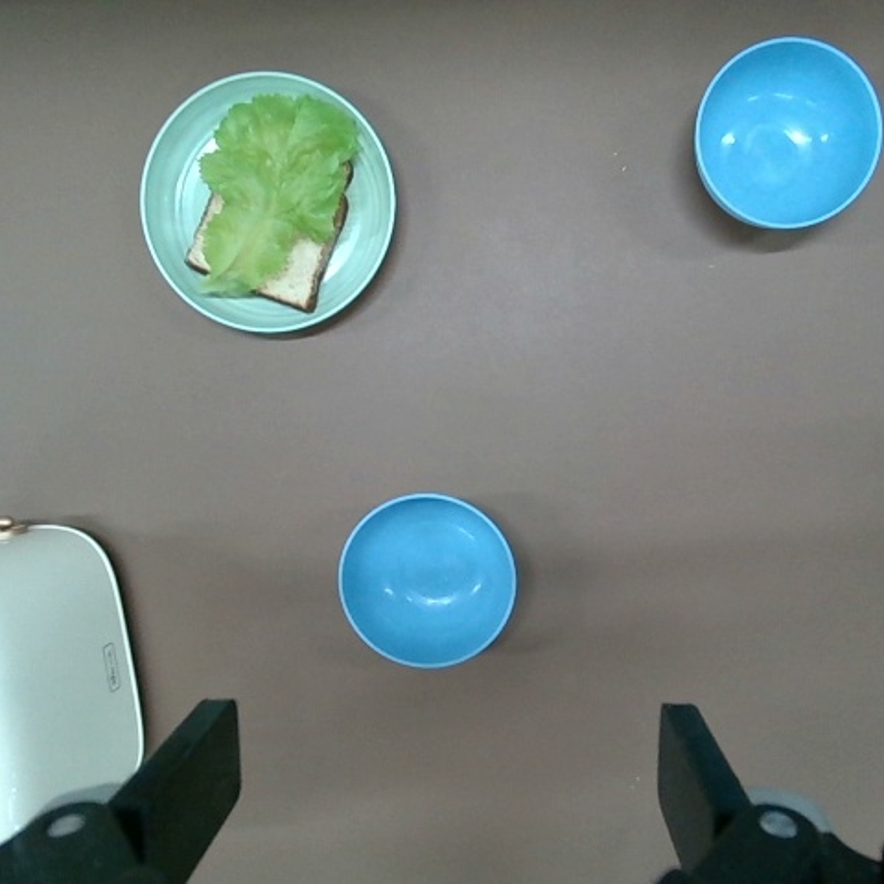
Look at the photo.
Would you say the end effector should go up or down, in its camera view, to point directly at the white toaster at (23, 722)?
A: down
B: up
A: down
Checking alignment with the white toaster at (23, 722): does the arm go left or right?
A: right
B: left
B: left
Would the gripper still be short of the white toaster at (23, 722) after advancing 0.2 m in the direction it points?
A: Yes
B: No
A: Yes
